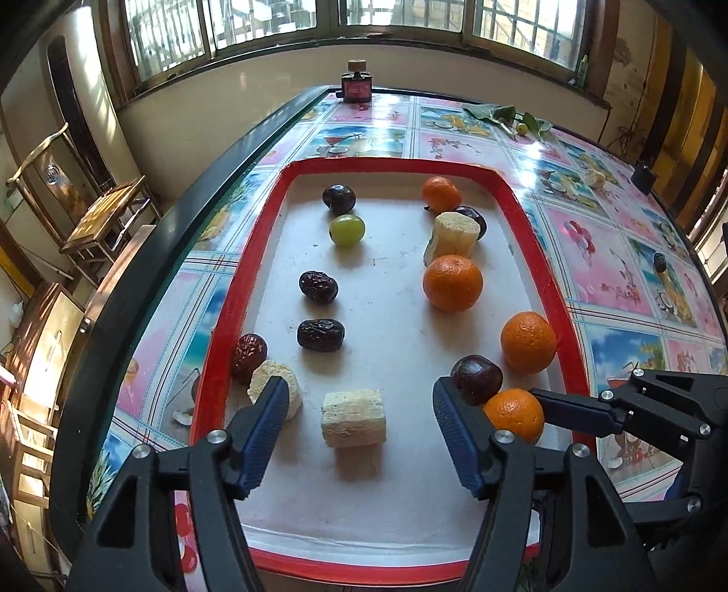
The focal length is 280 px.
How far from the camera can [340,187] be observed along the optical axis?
0.691ft

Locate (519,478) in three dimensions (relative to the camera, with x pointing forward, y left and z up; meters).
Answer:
(0.054, -0.041, -0.044)

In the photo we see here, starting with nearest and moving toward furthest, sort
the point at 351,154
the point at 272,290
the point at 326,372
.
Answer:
the point at 326,372
the point at 272,290
the point at 351,154

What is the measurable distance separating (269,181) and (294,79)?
1116mm

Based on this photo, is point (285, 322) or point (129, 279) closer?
point (285, 322)

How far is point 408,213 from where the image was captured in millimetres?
222

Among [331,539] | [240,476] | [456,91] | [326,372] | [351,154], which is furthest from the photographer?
[456,91]

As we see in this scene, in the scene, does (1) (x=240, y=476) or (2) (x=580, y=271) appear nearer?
(1) (x=240, y=476)

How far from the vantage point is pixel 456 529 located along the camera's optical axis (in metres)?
0.103

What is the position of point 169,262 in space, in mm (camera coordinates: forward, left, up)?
(204, 169, 41)

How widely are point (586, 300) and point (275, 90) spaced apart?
1396mm

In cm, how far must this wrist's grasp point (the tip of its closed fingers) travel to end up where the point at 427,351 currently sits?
4.8

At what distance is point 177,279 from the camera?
19.7cm

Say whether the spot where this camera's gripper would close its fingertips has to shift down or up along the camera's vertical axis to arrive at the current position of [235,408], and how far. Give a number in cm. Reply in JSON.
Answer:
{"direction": "down", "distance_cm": 2.1}

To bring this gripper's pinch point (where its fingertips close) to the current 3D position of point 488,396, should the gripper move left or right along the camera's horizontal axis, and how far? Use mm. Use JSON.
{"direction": "right", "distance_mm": 63}

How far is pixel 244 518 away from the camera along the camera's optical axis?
0.106 meters

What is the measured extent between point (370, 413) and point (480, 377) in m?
0.057

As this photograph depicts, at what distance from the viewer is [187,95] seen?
3.003 ft

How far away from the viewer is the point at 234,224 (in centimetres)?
23.1

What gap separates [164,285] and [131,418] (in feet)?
0.372

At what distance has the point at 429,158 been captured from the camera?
0.289m

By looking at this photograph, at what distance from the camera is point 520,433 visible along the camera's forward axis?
3.95 inches

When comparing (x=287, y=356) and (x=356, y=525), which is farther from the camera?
(x=287, y=356)

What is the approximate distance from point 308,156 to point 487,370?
295 millimetres

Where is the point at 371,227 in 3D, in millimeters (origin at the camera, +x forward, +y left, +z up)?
(213, -8, 62)

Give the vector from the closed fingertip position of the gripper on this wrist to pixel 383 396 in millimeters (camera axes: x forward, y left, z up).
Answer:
(13, -12, -12)

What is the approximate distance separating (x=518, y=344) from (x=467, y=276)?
0.157ft
